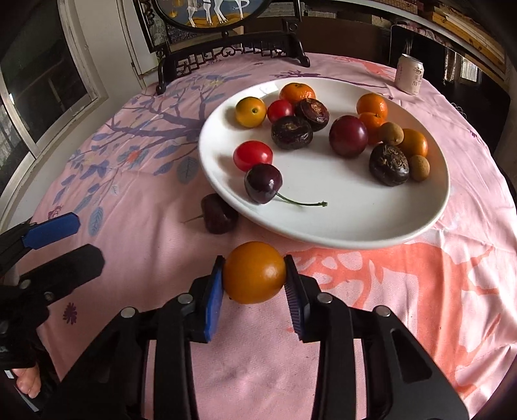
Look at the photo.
Question: To pick up the orange, how wide is it across? Tell me briefly.
Answer: Just about 3.5 centimetres.

Question: At what distance from the camera does the cherry appear? Answer in a sentence.
Answer: I'd say 14.1 centimetres.

Question: Estimate the camera's range to the orange. Answer in a sentence.
Answer: It's roughly 10.0 centimetres from the lens.

